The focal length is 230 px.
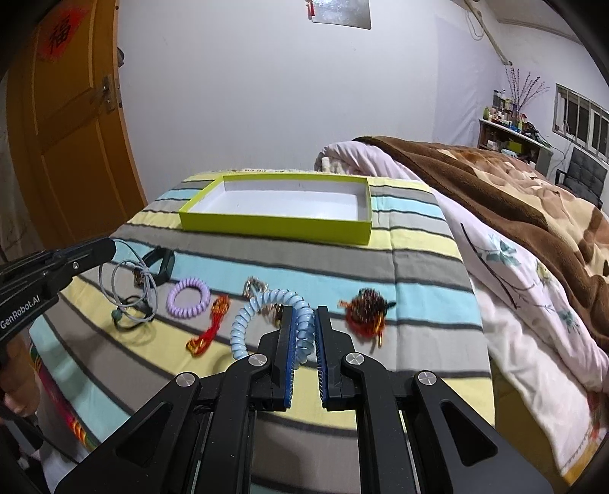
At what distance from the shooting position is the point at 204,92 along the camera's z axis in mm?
954

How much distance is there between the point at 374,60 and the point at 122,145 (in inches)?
58.41

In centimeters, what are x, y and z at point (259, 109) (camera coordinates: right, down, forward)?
(-24.2, -81.2, 110.8)

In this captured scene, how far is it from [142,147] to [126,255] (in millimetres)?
1158

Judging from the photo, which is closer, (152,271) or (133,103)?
(152,271)

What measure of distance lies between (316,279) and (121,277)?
267 millimetres

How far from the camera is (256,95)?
1054mm

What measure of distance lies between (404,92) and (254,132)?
3.483 ft

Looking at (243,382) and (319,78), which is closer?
(243,382)

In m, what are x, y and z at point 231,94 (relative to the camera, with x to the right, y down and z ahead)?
(-0.388, -0.875, 1.007)

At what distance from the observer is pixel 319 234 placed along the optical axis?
286 mm

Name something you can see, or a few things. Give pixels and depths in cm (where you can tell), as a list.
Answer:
- red-gold charm (211, 332): 19.1 cm
- shallow lime-green box (278, 227): 29.2 cm
- orange door (64, 125)
- lilac spiral tie (188, 298)
- light blue spiral hair tie (262, 304)
- thin grey cord necklace (129, 288)

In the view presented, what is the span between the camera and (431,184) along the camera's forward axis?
1.777 feet

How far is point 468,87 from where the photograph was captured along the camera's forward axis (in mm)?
1233

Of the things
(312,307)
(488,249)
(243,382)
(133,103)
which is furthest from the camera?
(133,103)

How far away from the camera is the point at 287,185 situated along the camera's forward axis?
0.41 m

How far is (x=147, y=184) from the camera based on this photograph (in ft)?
3.82

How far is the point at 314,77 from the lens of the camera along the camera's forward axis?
1.06 metres
